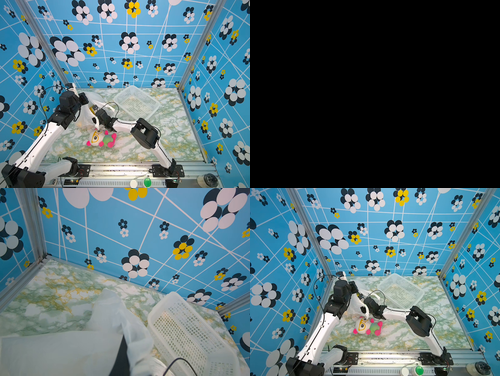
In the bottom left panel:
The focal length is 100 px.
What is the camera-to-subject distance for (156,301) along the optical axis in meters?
0.596

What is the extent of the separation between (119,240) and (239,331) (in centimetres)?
90.7

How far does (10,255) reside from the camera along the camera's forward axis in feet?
1.304

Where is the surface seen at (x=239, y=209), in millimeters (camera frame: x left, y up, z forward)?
(-426, 250, 354)

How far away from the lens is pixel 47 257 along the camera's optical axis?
0.538 metres

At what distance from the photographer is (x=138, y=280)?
2.090 ft

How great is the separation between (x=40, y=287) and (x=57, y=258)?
0.619 feet

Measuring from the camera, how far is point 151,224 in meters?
0.416

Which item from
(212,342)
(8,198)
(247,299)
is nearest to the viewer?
(8,198)

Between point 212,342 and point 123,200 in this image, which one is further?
point 212,342

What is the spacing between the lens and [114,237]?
0.464 metres

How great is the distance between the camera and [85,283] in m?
0.507

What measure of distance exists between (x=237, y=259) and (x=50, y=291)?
0.862 metres

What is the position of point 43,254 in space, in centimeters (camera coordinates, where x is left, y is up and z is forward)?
(40.2, 12.7, 52.8)

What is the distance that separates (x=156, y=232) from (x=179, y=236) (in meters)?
0.102

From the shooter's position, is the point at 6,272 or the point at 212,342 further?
the point at 212,342

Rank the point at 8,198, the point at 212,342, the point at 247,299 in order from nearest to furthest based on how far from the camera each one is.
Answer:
1. the point at 8,198
2. the point at 212,342
3. the point at 247,299

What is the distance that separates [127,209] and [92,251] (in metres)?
0.248

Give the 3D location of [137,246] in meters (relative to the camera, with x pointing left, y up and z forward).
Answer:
(-0.062, 0.159, 0.486)

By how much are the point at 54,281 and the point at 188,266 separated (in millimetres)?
652

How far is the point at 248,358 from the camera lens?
597 mm

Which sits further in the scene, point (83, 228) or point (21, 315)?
point (83, 228)

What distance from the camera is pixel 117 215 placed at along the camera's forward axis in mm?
401
